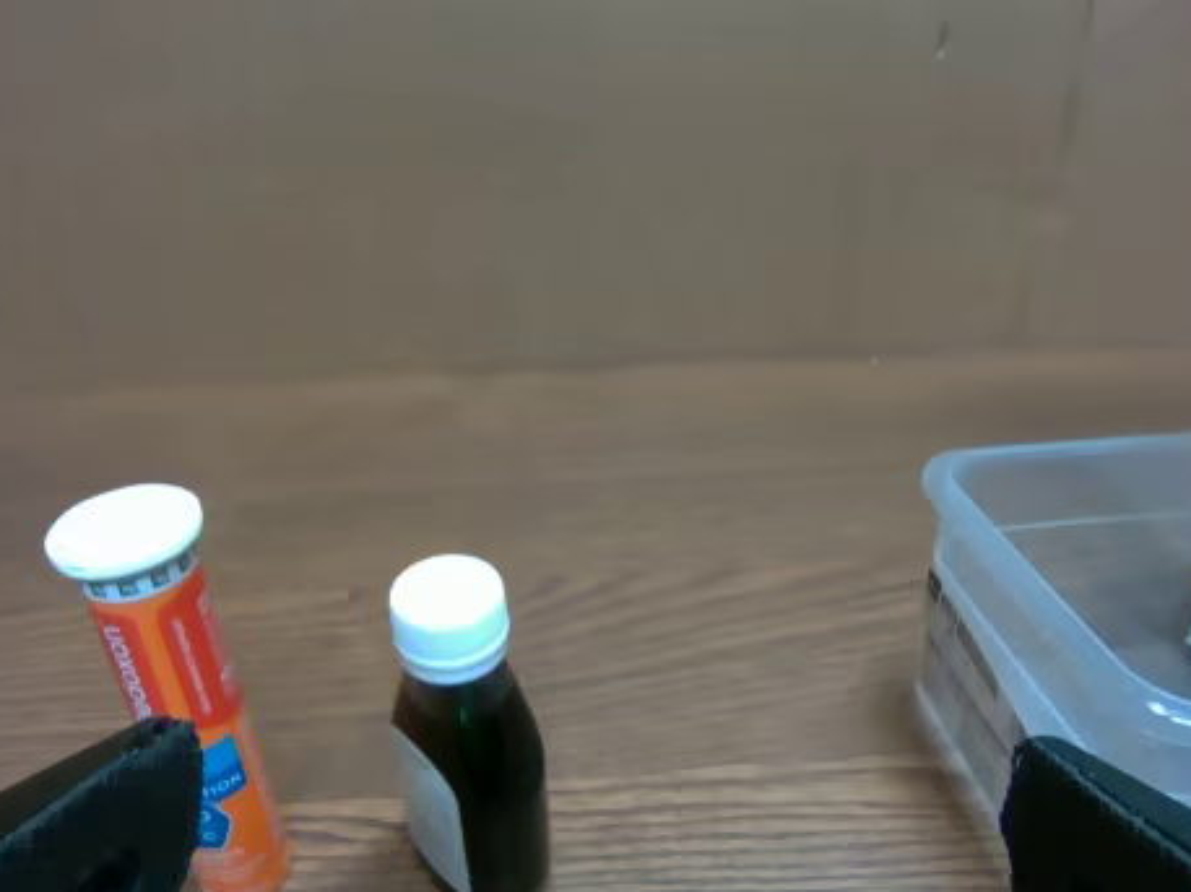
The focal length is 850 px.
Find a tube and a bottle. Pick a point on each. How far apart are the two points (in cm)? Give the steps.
Tube: pixel (157, 680), depth ≈ 20.4 cm
Bottle: pixel (469, 755), depth ≈ 22.1 cm
Difference in the image plane ≈ 7.7 cm
Depth difference = 22.1 - 20.4 = 1.7 cm
Total distance = √(difference in the image plane² + depth difference²) = √(7.7² + 1.7²) = 7.9 cm
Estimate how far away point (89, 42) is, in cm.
49.3
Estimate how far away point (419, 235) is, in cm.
56.4
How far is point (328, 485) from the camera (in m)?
0.477
